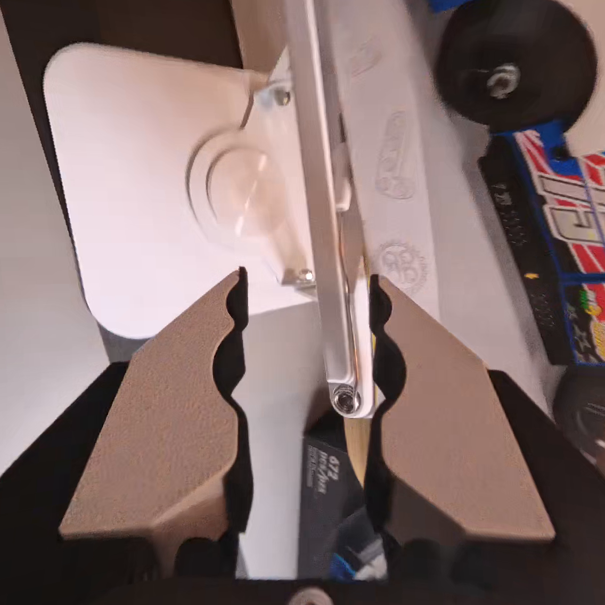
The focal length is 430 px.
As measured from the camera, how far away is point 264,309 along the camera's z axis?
32.0 centimetres

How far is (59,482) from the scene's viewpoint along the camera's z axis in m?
0.069

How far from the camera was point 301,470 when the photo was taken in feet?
1.143

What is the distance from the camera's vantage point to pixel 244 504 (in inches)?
3.04

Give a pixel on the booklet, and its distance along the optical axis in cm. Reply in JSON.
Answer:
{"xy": [400, 148], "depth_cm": 14.0}

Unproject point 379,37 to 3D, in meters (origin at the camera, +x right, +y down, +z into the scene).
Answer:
(0.024, -0.082, 0.135)

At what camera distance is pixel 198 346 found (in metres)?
0.099

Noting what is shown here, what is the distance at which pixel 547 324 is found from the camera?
12.9 centimetres

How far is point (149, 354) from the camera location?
97mm

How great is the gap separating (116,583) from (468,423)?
0.201 ft

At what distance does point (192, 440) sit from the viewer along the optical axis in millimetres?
76

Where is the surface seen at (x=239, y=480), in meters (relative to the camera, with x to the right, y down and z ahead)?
(-0.011, 0.031, 0.072)
